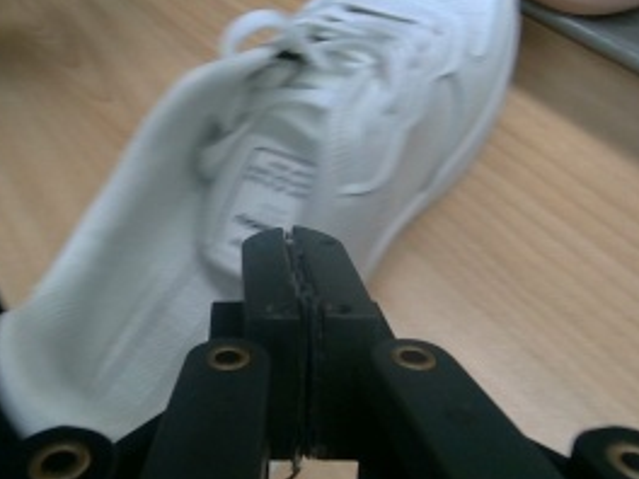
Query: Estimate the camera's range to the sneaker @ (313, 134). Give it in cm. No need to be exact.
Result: Approx. 16 centimetres
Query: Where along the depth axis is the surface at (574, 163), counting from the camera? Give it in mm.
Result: Approx. 250 millimetres
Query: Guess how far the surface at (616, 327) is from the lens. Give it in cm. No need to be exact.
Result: Approx. 21 centimetres
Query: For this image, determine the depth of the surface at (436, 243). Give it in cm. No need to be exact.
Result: Approx. 23 centimetres
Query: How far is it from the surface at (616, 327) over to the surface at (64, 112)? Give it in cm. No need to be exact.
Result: Approx. 28 centimetres
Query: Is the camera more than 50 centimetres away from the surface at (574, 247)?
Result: Nope
